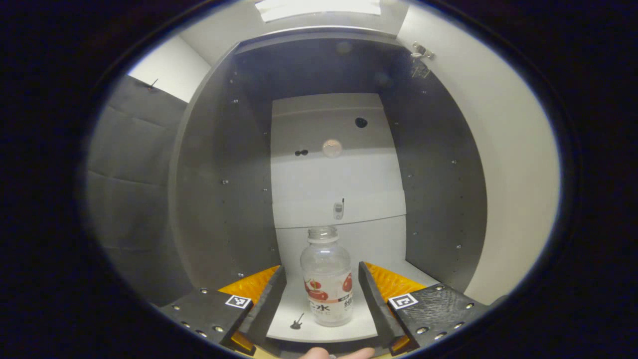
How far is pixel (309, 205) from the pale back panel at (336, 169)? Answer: 116mm
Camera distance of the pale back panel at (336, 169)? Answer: 383mm
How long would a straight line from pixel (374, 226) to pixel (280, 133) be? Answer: 361mm
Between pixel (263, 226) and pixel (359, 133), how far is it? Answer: 344mm
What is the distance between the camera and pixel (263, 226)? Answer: 301mm
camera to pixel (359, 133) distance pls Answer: 394mm
